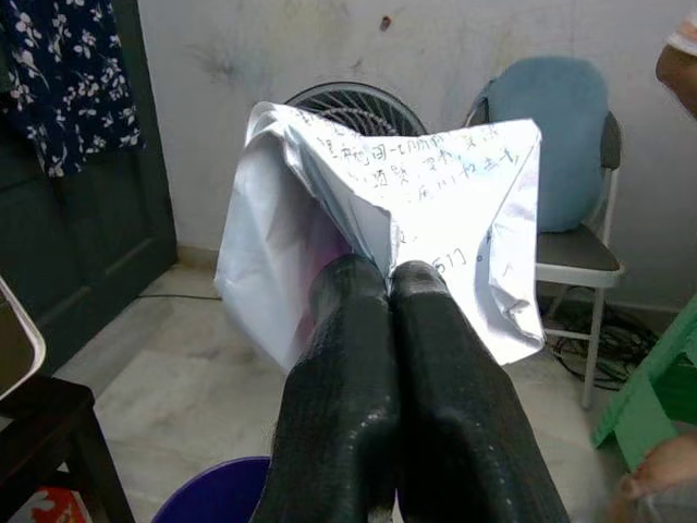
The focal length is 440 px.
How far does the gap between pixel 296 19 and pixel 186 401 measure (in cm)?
103.6

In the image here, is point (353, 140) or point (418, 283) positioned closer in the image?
point (418, 283)

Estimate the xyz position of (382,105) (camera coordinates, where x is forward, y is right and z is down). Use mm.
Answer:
(609, 50, -211)

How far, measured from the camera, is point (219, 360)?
1191mm

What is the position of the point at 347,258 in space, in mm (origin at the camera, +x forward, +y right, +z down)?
(93, 0, 0)

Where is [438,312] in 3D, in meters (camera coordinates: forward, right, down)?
(0.071, 0.015, 0.008)

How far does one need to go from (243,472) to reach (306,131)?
0.680 meters

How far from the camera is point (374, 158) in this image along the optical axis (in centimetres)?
11.8

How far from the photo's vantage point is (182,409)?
1.050 meters

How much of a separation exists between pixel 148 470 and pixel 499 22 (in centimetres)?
132.5

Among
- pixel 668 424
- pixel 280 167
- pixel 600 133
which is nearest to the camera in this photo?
pixel 280 167

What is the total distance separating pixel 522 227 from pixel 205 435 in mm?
1014

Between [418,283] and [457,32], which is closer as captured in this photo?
[418,283]

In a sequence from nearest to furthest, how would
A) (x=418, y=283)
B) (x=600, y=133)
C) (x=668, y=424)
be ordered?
1. (x=418, y=283)
2. (x=668, y=424)
3. (x=600, y=133)

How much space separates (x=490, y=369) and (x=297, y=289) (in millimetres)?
58

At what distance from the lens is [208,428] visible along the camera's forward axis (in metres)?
1.005

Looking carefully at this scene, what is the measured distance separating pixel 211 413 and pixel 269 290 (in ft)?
3.411

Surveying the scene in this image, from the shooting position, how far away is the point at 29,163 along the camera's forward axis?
1008 mm

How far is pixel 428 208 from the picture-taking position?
12.2 cm

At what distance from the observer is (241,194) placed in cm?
10.9

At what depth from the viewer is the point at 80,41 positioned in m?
1.039

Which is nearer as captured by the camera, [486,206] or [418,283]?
[418,283]

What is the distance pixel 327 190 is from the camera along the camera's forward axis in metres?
0.099
